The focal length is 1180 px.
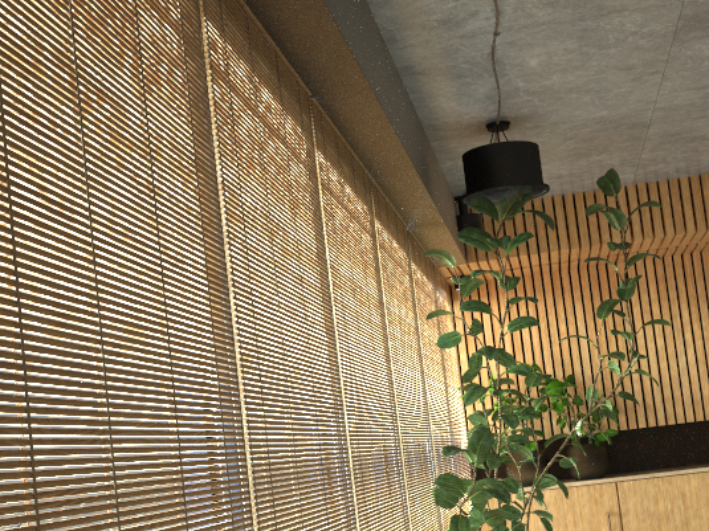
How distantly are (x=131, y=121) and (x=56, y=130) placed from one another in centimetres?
41

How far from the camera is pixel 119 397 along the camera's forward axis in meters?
2.20

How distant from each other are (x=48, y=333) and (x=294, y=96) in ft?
8.35

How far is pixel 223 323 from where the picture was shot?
296 cm

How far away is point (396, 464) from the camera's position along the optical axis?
18.4 ft

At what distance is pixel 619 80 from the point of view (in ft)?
20.8

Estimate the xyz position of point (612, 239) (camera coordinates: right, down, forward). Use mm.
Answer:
(1979, -202, 8962)

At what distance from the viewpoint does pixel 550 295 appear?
33.2 feet

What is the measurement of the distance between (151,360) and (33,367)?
1.80ft

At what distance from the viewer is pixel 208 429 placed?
273cm

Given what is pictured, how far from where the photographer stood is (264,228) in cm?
356

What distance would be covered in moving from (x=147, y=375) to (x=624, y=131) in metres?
5.57

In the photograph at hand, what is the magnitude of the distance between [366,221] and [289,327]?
2.08 m

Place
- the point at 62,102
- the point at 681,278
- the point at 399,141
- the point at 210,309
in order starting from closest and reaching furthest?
the point at 62,102 → the point at 210,309 → the point at 399,141 → the point at 681,278

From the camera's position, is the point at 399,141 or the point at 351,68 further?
the point at 399,141

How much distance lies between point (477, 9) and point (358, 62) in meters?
0.98

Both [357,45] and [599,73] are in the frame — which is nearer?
[357,45]

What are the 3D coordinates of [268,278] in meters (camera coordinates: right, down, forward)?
(-0.26, 0.04, 3.54)

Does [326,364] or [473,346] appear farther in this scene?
[473,346]

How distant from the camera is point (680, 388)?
32.8 feet

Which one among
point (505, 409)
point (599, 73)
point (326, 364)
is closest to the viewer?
point (326, 364)

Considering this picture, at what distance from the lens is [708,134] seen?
771 centimetres

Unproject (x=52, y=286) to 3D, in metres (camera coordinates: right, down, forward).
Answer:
(-0.50, 0.04, 1.97)
